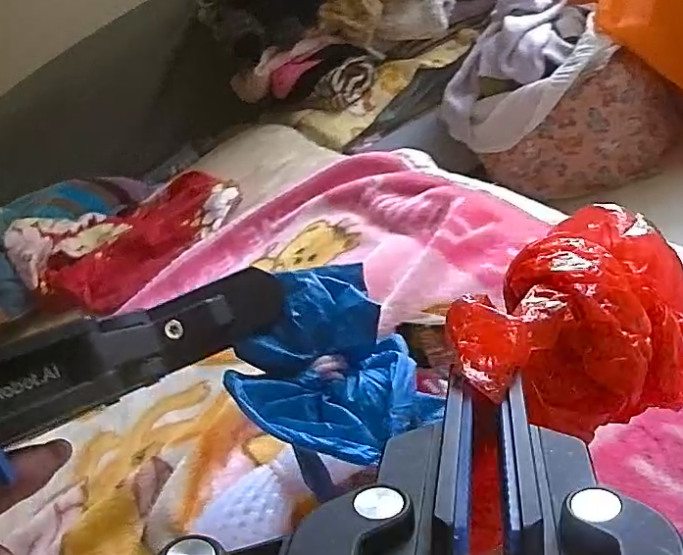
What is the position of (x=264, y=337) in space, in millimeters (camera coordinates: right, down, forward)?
(-24, 19, 186)

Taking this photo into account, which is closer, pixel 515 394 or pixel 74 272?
pixel 515 394

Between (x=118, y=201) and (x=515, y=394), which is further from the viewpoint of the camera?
(x=118, y=201)

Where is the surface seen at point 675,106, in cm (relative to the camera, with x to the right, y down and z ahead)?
(86.5, -45.2, 136.0)

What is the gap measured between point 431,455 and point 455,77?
158.4 cm

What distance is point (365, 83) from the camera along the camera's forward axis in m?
1.74

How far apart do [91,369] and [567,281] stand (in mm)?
118

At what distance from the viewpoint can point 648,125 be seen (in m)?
1.35

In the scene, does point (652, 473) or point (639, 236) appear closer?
point (639, 236)

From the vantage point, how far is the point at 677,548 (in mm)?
63

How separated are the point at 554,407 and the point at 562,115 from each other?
137.8cm

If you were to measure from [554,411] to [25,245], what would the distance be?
4.811ft

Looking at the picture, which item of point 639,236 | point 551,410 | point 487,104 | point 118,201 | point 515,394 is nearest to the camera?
point 515,394

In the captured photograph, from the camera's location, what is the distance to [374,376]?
7.31 inches

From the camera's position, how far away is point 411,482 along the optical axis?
0.09m

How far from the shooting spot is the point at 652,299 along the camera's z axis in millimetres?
147

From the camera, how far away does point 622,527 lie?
0.07 meters

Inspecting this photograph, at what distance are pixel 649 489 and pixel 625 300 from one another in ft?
0.57

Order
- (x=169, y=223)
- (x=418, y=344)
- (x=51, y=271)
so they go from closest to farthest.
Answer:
(x=418, y=344) → (x=169, y=223) → (x=51, y=271)

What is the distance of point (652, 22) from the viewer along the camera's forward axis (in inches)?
47.88

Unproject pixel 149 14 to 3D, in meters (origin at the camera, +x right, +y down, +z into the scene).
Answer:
(-0.804, -0.995, 2.133)

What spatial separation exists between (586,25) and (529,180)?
17.43 inches

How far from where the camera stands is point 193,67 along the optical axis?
216.6 centimetres
